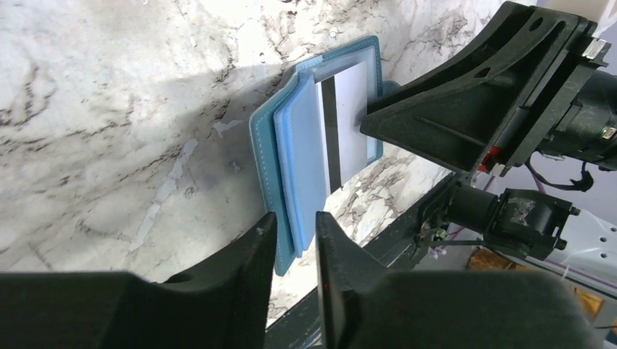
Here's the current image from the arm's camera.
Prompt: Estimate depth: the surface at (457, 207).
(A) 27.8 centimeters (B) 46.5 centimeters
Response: (B)

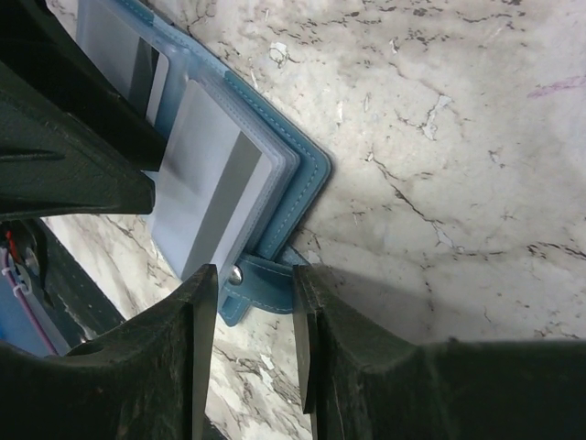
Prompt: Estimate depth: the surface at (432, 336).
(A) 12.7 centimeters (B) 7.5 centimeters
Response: (A)

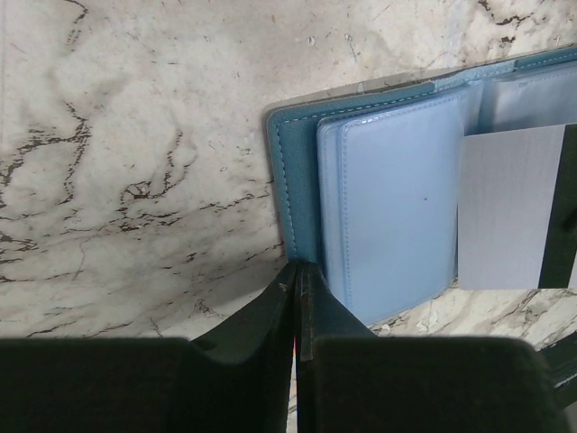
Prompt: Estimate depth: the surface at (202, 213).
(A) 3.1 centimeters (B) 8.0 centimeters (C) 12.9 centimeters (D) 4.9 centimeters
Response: (C)

